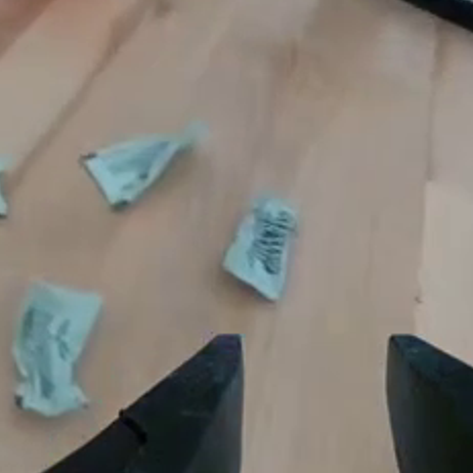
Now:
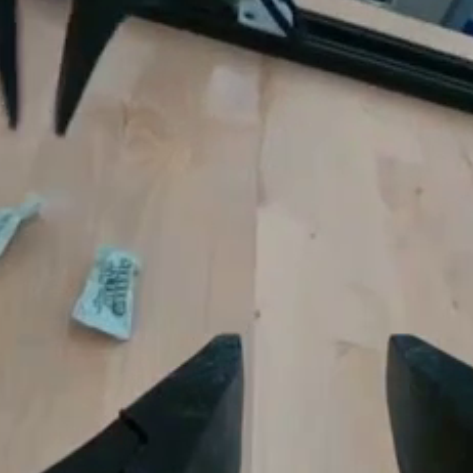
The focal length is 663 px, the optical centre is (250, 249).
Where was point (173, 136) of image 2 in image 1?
[340, 88]
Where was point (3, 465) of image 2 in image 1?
hidden
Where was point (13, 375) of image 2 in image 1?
[152, 317]
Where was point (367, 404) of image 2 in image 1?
out of view
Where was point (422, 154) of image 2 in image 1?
out of view
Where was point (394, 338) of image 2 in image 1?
on the gripper
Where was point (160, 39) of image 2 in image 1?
out of view
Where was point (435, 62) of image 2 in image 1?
out of view
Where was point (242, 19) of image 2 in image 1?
out of view
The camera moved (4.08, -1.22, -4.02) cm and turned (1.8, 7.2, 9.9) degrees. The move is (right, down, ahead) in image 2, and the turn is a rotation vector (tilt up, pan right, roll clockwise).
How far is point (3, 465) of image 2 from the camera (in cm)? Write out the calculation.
Match in image 1: hidden, so can't triangulate
Estimated depth ~ 26.7 cm
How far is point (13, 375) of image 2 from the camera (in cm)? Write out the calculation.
Match in image 1: (152, 317)
Lens distortion: small
With the camera's turn undone = (152, 317) rotated by (-1.8, -7.2, -9.9) degrees = (80, 364)
Shift in x = 80 - 13 = 67 px
Pixels from centre = 80 - 250 = -170 px
Depth = (focal length * move right - pixels from centre * move ahead) / shift = (663 * 4.08 - (-170) * (-4.02)) / 67 = (2705.04 - 683.4) / 67 = 2021.64 / 67 = 30.2 cm
